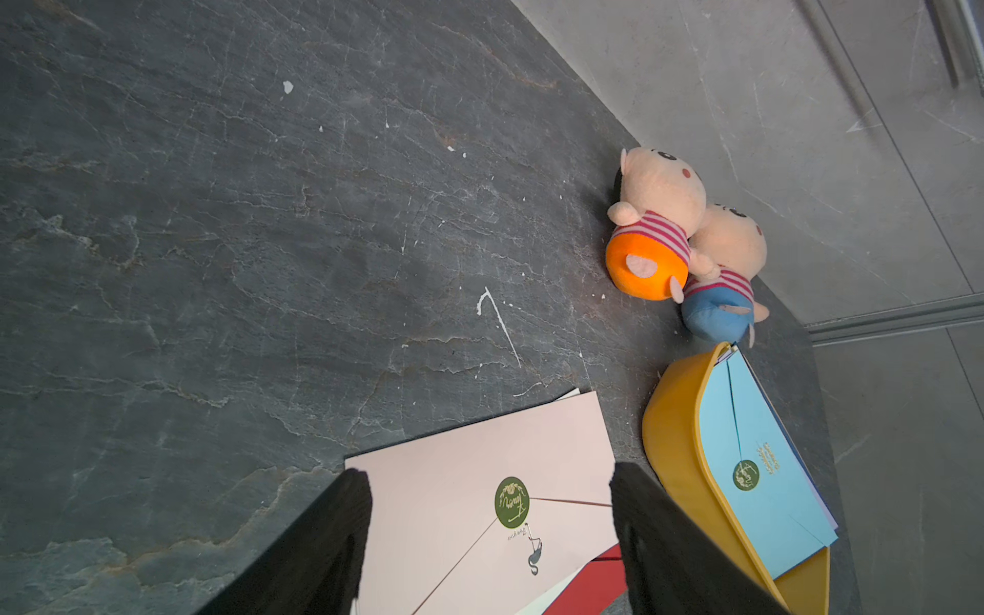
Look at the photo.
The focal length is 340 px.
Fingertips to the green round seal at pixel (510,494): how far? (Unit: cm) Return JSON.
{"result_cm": 18}
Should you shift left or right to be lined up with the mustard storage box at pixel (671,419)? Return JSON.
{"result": "right"}
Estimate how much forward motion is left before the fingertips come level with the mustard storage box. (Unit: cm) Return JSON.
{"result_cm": 17}
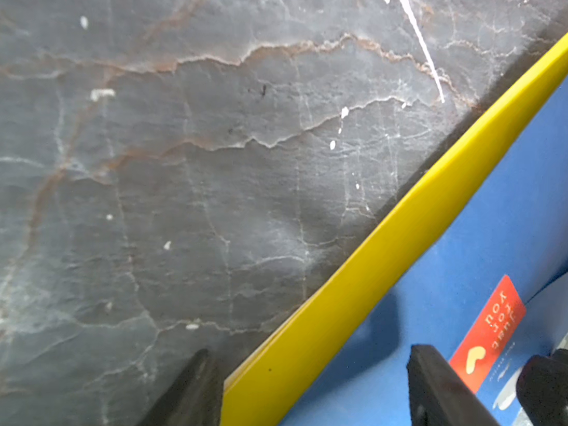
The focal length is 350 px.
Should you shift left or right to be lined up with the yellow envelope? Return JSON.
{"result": "left"}
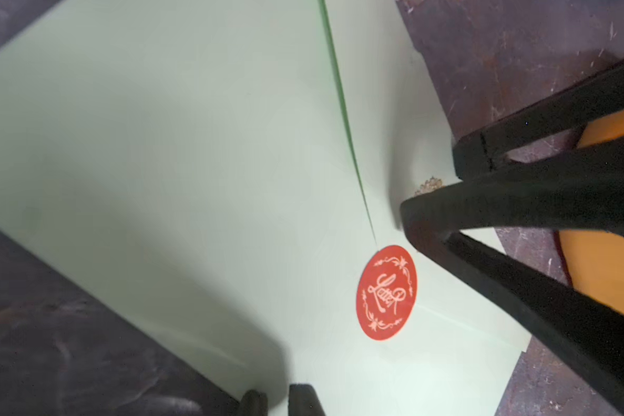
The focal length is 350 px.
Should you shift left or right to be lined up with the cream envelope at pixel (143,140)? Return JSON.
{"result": "left"}
